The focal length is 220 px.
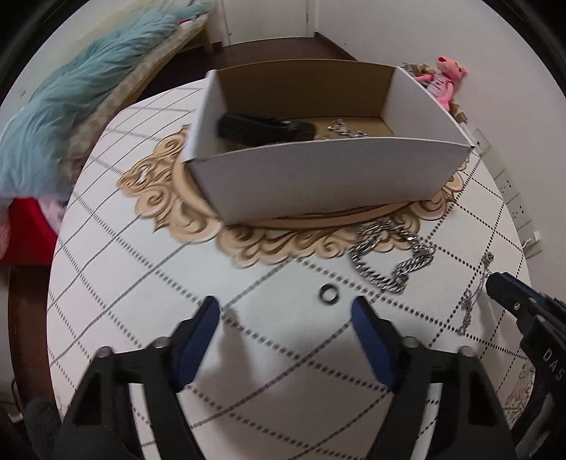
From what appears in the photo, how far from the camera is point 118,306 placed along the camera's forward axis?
131mm

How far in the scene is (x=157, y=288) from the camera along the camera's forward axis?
0.138m

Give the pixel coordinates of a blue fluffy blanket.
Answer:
(71, 106)

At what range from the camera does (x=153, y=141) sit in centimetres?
20.5

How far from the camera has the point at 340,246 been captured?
146 millimetres

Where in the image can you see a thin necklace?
[474,294]

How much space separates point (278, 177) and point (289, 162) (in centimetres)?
1.2

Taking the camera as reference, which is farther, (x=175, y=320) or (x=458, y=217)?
(x=458, y=217)

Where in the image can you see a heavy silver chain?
(393, 255)

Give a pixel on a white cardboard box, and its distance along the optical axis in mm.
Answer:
(318, 177), 116 mm

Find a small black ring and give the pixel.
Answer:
(328, 294)

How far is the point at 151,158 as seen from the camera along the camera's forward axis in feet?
0.631

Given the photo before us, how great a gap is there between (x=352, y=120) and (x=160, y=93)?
12.44 inches

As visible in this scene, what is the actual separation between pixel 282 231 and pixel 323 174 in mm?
53

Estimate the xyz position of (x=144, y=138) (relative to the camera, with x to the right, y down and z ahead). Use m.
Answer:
(-0.176, -0.127, 0.209)

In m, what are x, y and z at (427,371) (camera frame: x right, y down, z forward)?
(0.050, 0.045, 0.053)

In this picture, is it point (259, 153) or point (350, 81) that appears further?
point (350, 81)

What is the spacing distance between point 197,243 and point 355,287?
11.5 cm

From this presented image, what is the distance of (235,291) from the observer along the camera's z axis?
0.136 m

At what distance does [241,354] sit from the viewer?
0.120 meters

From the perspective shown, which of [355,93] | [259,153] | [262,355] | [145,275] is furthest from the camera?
[355,93]

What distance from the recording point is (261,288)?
0.136 m
